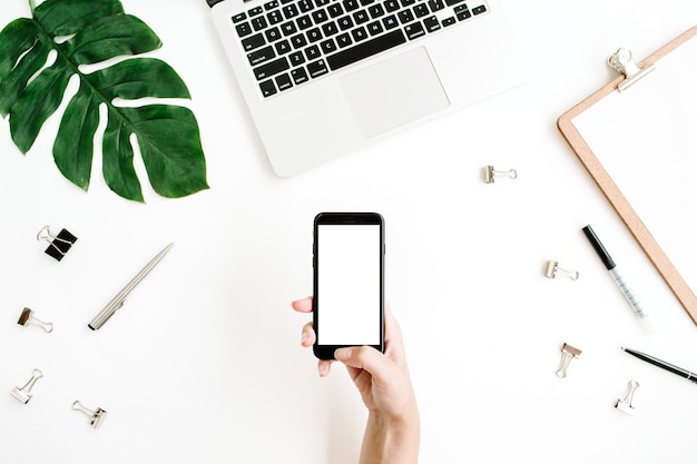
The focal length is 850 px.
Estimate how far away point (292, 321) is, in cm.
95.7
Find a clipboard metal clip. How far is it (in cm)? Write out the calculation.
Location: (627, 68)
Edge pixels: (612, 53), (639, 79)
Size in the image = sqrt((639 - 612)^2 + (79 - 53)^2) = 37 px
Real size ≈ 4.2 cm
Distance = focal length * real size / size in the image = 850 * 4.2 / 37 = 96.5 cm
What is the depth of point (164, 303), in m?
0.95
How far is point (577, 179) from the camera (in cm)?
97.7
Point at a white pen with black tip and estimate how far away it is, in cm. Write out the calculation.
Location: (614, 272)
Edge pixels: (586, 226), (644, 317)
Size in the image = sqrt((644 - 586)^2 + (317 - 226)^2) = 108 px
Real size ≈ 12.3 cm
Distance = focal length * real size / size in the image = 850 * 12.3 / 108 = 96.8 cm
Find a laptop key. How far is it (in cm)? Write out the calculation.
Location: (365, 49)
Edge pixels: (329, 63), (403, 35)
Size in the image = sqrt((403 - 329)^2 + (63 - 35)^2) = 79 px
Real size ≈ 9.0 cm
Distance = focal length * real size / size in the image = 850 * 9.0 / 79 = 96.8 cm
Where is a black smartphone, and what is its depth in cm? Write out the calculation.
Location: (347, 282)
Edge pixels: (332, 358), (351, 213)
Size in the image = sqrt((351 - 332)^2 + (358 - 213)^2) = 146 px
Real size ≈ 15.6 cm
Distance = focal length * real size / size in the image = 850 * 15.6 / 146 = 90.8 cm
